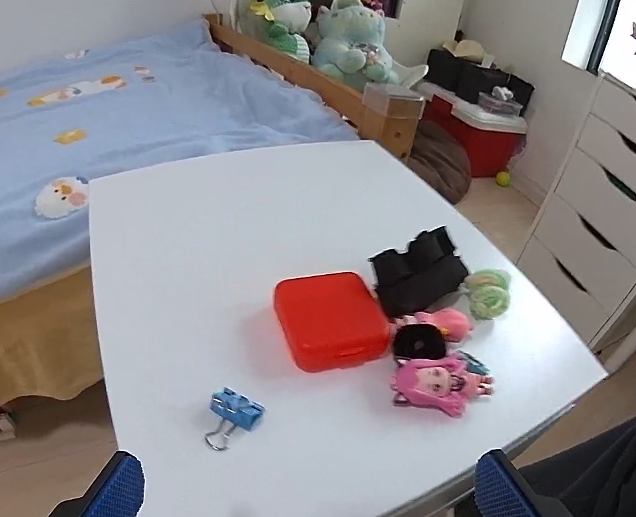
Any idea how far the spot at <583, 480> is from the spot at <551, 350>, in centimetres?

19.3 centimetres

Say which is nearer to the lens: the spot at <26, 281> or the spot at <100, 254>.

The spot at <100, 254>

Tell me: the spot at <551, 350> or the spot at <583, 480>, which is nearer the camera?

The spot at <551, 350>

